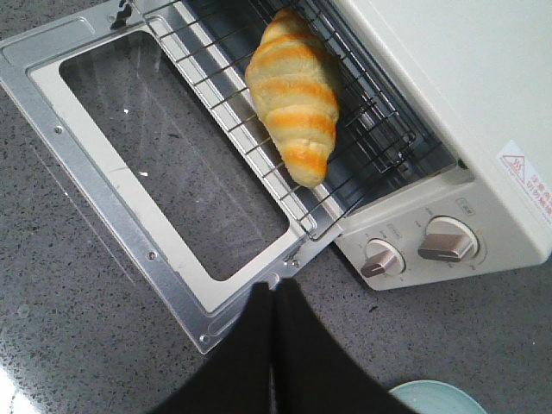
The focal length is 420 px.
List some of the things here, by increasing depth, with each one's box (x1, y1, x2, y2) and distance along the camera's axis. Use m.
1. white toaster oven: [0, 0, 552, 352], 0.290 m
2. croissant: [245, 8, 341, 187], 0.322 m
3. light green plate: [390, 380, 486, 414], 0.413 m

